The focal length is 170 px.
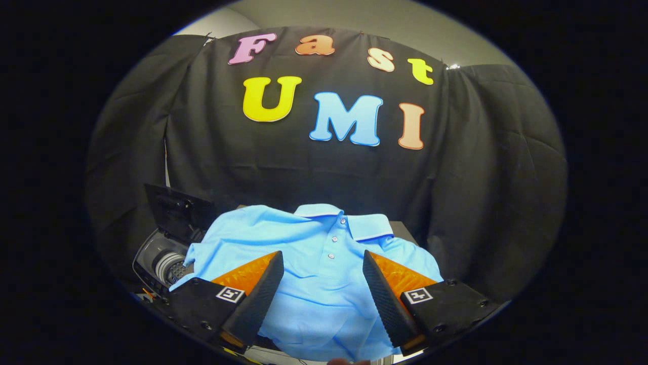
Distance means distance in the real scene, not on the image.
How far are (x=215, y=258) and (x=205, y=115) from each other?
0.923m

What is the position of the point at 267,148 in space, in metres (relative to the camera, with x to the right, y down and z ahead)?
(-0.329, -0.246, 0.814)

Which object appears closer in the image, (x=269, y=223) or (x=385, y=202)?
(x=269, y=223)

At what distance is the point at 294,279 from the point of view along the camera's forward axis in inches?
6.68

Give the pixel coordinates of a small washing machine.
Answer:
(162, 258)

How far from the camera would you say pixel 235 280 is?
8.2 centimetres

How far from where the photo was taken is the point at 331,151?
83.4 cm

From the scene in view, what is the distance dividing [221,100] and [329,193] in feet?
2.907

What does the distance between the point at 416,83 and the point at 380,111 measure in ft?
1.145

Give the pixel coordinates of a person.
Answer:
[343, 364]

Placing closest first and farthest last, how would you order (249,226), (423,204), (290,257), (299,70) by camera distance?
(290,257) → (249,226) → (299,70) → (423,204)

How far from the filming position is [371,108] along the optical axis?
746 mm

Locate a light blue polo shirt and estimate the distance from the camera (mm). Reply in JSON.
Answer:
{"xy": [314, 263], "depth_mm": 201}

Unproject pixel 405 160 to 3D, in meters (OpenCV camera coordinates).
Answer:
(0.422, -0.182, 0.836)

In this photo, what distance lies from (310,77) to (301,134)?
38.4 centimetres

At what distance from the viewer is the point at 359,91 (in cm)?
71.8

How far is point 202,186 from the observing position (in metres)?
0.766

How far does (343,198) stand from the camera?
92.5 centimetres

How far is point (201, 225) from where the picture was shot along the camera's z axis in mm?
345

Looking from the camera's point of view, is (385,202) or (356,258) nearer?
(356,258)
